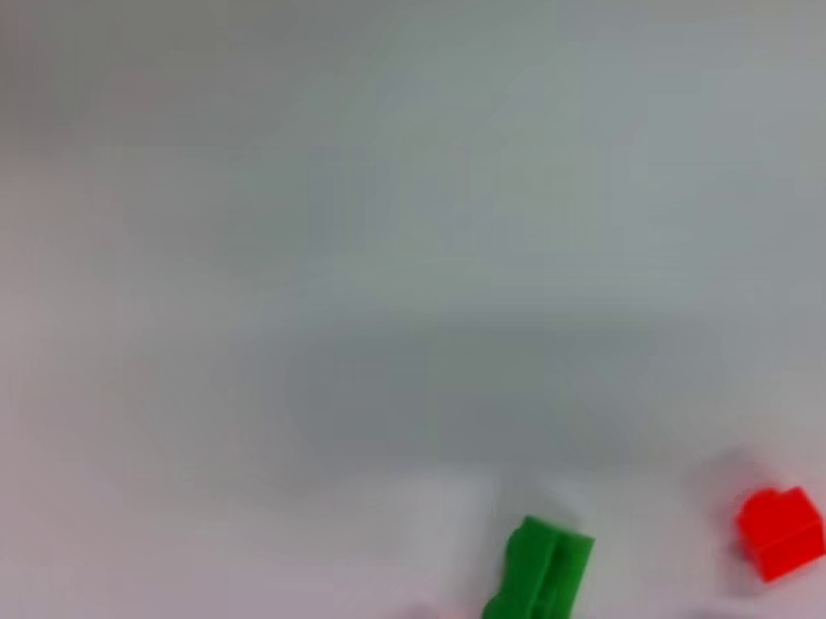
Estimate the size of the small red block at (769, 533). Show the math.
Physical size ≈ 1.8 cm
Edges: (743, 547), (817, 510)
Size in pixels = √((817 - 743)² + (547 - 510)²) = 83 px
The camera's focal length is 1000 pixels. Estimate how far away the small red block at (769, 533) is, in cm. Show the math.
Depth = focal length · physical size / size in pixels = 1000 · 1.8 / 83 = 21.7 cm
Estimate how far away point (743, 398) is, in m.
0.230
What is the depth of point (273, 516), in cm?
23.5
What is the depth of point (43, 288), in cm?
25.1
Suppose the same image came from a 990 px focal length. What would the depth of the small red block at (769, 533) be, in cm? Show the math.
Depth = focal length · physical size / size in pixels = 990 · 1.8 / 83 = 21.5 cm
